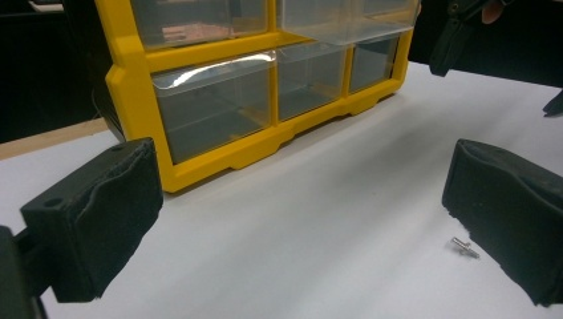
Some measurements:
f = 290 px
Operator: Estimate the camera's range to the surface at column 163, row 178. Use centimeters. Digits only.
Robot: 23.5
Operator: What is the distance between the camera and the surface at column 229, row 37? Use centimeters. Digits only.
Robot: 23.5
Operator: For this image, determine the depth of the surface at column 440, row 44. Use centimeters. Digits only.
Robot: 22.5
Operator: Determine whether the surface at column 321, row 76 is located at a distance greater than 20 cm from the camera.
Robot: Yes
